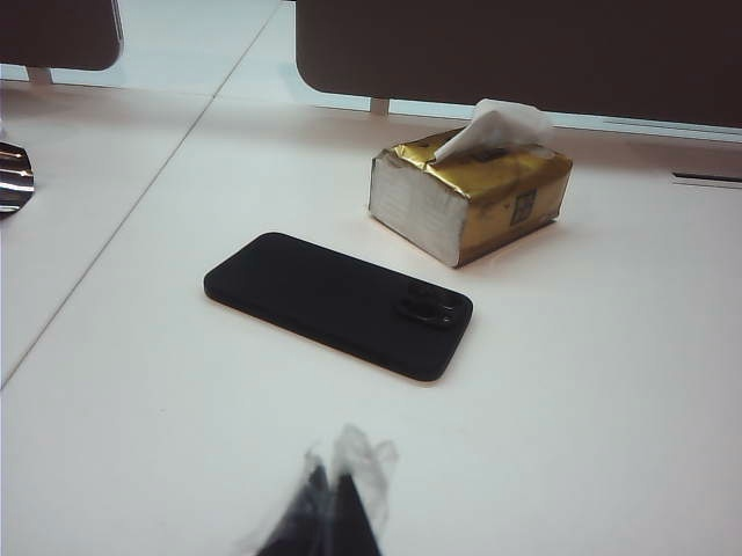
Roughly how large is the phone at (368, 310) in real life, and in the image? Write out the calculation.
Actual size: about 16.1 cm
Edge pixels: (229, 258), (457, 344)
Apparent size = sqrt((457 - 229)^2 + (344 - 258)^2) = 244 px
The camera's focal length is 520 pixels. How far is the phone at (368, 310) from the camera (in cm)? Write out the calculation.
Depth = focal length * actual size / apparent size = 520 * 16.1 / 244 = 34.3 cm
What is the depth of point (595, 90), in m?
0.632
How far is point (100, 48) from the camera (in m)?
0.591
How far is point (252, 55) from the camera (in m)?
0.819
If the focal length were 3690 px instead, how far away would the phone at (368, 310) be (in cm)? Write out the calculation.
Depth = focal length * actual size / apparent size = 3690 * 16.1 / 244 = 243.5 cm
